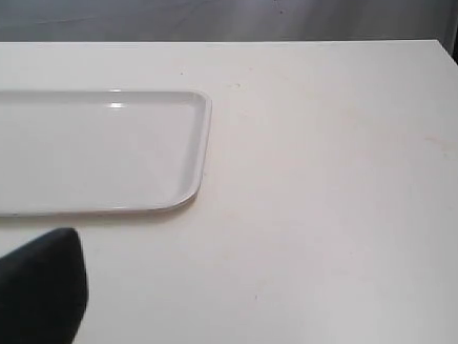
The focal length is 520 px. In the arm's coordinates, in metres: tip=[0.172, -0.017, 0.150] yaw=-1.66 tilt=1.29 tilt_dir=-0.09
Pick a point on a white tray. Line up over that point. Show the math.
White tray: at (78, 152)
Going straight down, the gripper lands: below the picture
Gap right in the picture ≈ -0.187 m
Gap up in the picture ≈ 0.307 m
Picture right, in the arm's axes = (cos(yaw), sin(yaw)) = (cos(-1.66), sin(-1.66)) = (-0.089, -0.996)
Picture up, in the arm's axes = (-sin(yaw), cos(yaw)) = (0.996, -0.089)
Move = gap right · picture right + gap up · picture up = -0.187 · (-0.089, -0.996) + 0.307 · (0.996, -0.089) = (0.322, 0.159) m
Target = tip + move = (0.172, -0.017) + (0.322, 0.159) = (0.494, 0.142) m
Distance to move = √(0.322² + 0.159²) = 0.359 m
Lined up already (within 0.02 m)? 0.359 ≥ 0.02, so no
